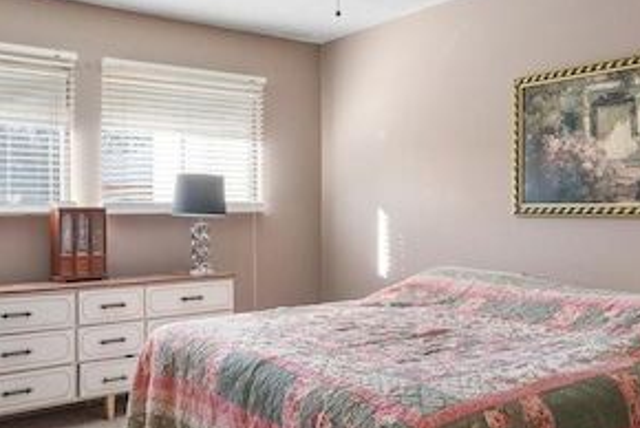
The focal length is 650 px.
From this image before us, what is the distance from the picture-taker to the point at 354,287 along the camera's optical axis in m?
4.99

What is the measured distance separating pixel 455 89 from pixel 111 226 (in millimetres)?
2397

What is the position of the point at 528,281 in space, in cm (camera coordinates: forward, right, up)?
(342, 106, -35)

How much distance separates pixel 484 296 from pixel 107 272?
229cm

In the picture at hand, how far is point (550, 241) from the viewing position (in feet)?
12.3

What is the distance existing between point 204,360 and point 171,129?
2.40m

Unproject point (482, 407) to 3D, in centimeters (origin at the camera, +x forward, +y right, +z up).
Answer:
(181, 44, -53)

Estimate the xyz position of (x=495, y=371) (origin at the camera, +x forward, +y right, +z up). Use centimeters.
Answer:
(214, 56, -51)

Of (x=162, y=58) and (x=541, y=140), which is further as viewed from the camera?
(x=162, y=58)

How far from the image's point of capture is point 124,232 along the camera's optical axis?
4.27 metres

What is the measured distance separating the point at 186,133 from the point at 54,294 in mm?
1540

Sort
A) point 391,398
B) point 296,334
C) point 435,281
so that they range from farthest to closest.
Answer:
point 435,281, point 296,334, point 391,398

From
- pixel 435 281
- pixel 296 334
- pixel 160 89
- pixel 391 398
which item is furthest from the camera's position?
pixel 160 89

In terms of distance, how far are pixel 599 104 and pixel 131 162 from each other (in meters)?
2.84

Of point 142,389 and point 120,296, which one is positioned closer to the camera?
point 142,389

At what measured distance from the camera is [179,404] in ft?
8.39

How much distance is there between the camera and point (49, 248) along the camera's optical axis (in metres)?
3.96

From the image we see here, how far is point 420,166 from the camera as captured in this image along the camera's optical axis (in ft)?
14.7

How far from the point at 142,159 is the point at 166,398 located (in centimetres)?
213

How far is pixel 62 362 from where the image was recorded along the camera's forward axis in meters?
3.57

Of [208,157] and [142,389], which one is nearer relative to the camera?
[142,389]

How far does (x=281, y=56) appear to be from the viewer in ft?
16.7

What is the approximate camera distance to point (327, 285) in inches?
206
